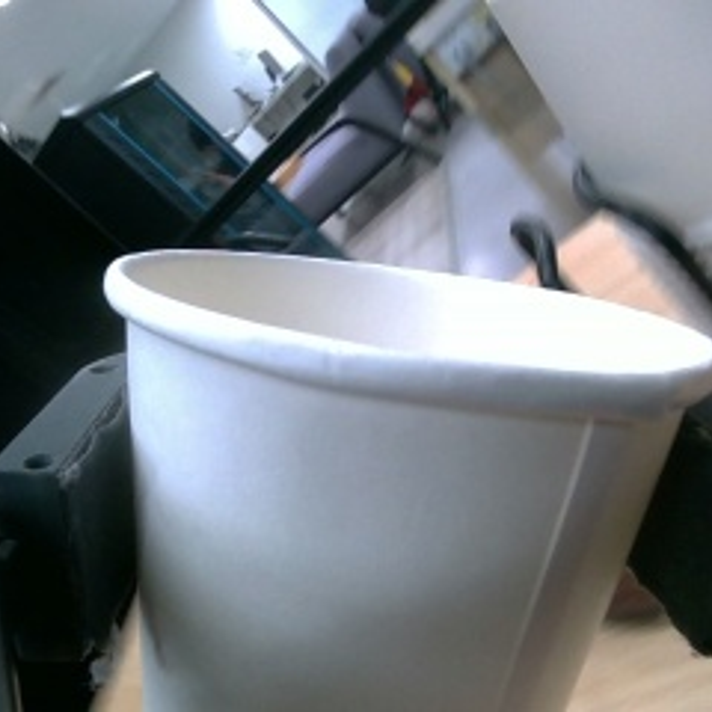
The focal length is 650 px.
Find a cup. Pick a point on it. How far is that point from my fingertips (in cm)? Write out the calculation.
Where the fingertips would meet: at (369, 405), depth: about 11.2 cm
Cup: at (390, 490), depth: about 5.6 cm
Ahead = object depth - fingertip depth = 5.6 - 11.2 = -5.6 cm
Right of the fingertips: about -0.3 cm
Down from the fingertips: about 0.3 cm
Straight-line distance = sqrt(ahead^2 + right^2 + down^2) = sqrt((-5.6)^2 + (-0.3)^2 + 0.3^2) = 5.6 cm
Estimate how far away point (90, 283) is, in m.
1.380
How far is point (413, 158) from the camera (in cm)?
359.2
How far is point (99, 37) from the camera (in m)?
3.823
